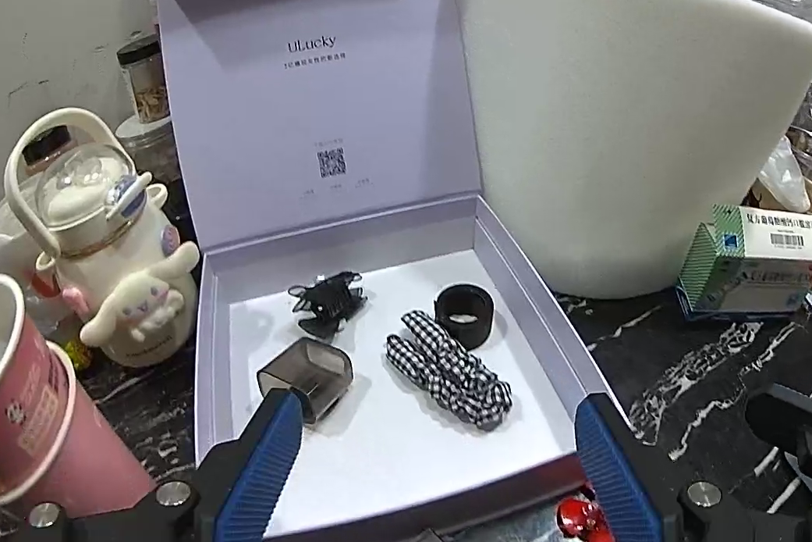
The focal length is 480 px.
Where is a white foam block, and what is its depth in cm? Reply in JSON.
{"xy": [624, 118], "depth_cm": 28.0}
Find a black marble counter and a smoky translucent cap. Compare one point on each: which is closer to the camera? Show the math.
Black marble counter: at (671, 368), depth: about 31.7 cm
Smoky translucent cap: at (306, 377), depth: about 27.7 cm
Compare the depths: 27.7 < 31.7
Closer to the camera: smoky translucent cap
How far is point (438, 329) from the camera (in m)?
0.314
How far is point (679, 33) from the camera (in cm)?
23.0
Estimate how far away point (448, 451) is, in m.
0.277
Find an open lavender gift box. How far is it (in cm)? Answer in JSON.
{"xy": [538, 305], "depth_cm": 31.5}
